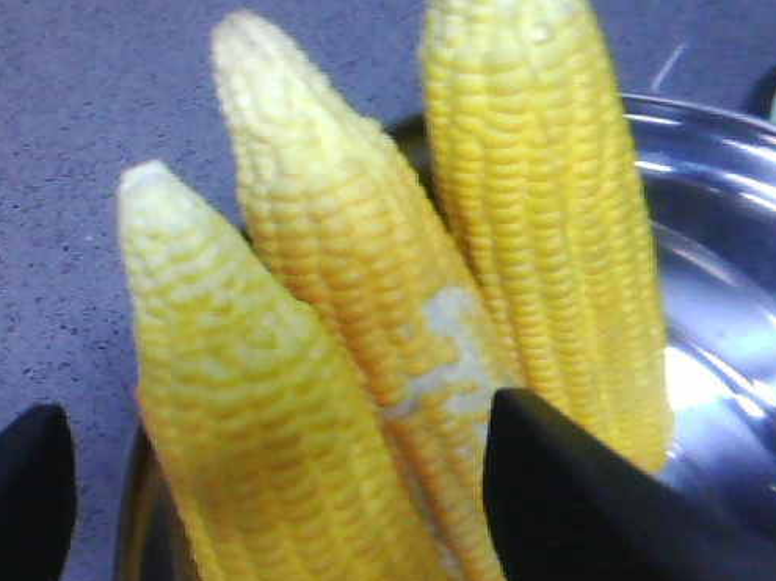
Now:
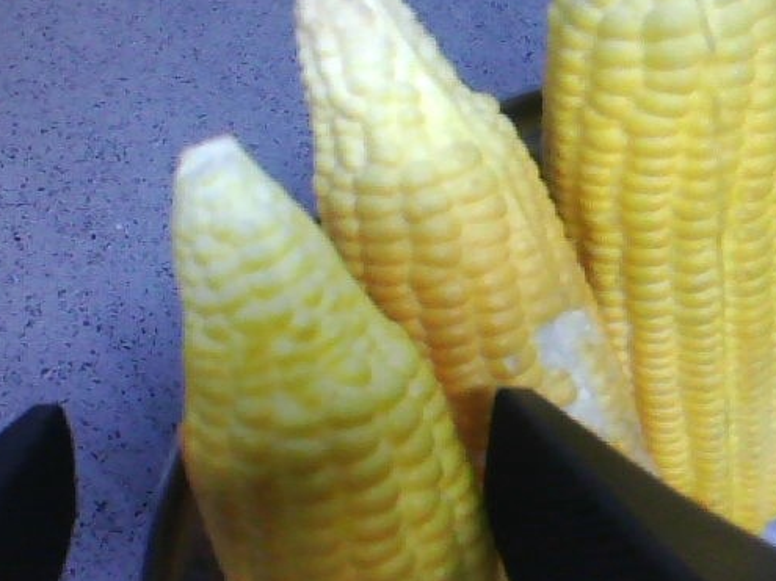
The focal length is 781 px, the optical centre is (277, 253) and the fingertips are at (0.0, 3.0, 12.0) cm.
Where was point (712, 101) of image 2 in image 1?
[541, 119]
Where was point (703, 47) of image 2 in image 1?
[528, 78]
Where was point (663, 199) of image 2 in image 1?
[516, 197]
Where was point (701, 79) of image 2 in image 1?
[530, 102]
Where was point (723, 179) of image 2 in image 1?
[559, 180]
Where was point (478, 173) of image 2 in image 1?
[364, 180]
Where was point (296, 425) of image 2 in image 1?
[218, 380]
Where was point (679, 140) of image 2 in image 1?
[521, 150]
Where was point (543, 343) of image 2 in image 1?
[428, 315]
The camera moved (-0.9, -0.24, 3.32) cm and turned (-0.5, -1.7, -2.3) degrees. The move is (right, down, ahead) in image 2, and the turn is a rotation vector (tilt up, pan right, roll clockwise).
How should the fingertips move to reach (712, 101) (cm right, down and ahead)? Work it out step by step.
In image 1: (541, 119)
Lens distortion: small
Without the rotation = (541, 119) rotated by (0.5, 1.7, 2.3) degrees = (573, 122)
Disparity in x = 573 - 712 = -139 px
Pixels from centre = 573 - 277 = 296 px
Depth = (focal length · move right - pixels from centre · move ahead) / disparity = (781 · (-0.9) - 296 · 3.32) / (-139) = (-702.9 - 982.72) / (-139) = -1685.62 / (-139) = 12.1 cm
Right of the camera = (x - centre x) · depth / focal length = (712 - 277) · 12.1 / 781 = 6.7 cm
Down from the camera = (y - centre y) · depth / focal length = (101 - 253) · 12.1 / 781 = -2.4 cm
Offset = (right, down, depth) - fingertips = (6.7, -2.4, 12.1) - (0.0, 3.0, 12.0) = (6.7, -5.4, 0.1) cm
Between the fingers? no
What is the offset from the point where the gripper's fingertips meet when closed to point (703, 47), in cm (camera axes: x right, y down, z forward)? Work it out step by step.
In image 1: (528, 78)
Lens distortion: small
Without the rotation = (528, 78) rotated by (0.5, 1.7, 2.3) degrees = (561, 80)
Disparity in x = 561 - 703 = -142 px
Pixels from centre = 561 - 277 = 284 px
Depth = (focal length · move right - pixels from centre · move ahead) / disparity = (781 · (-0.9) - 284 · 3.32) / (-142) = (-702.9 - 942.88) / (-142) = -1645.78 / (-142) = 11.6 cm
Right of the camera = (x - centre x) · depth / focal length = (703 - 277) · 11.6 / 781 = 6.3 cm
Down from the camera = (y - centre y) · depth / focal length = (47 - 253) · 11.6 / 781 = -3.1 cm
Offset = (right, down, depth) - fingertips = (6.3, -3.1, 11.6) - (0.0, 3.0, 12.0) = (6.3, -6.1, -0.4) cm
Between the fingers? no
